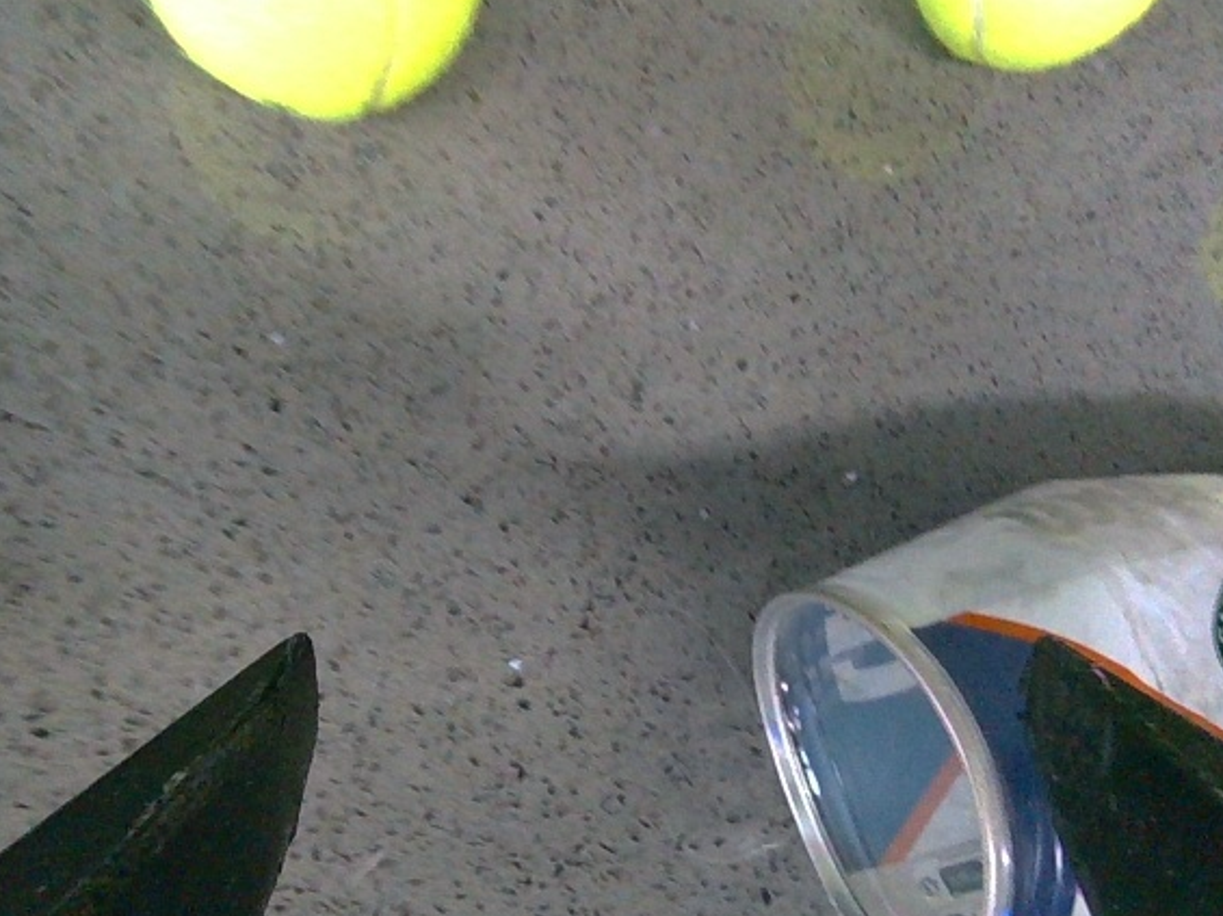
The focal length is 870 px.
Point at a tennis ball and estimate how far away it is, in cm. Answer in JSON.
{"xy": [312, 37], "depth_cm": 15.7}
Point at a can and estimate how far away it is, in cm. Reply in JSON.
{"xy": [1033, 568], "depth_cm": 17.6}
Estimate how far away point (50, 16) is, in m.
0.181
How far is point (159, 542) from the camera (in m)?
0.169
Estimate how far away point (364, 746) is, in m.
0.175
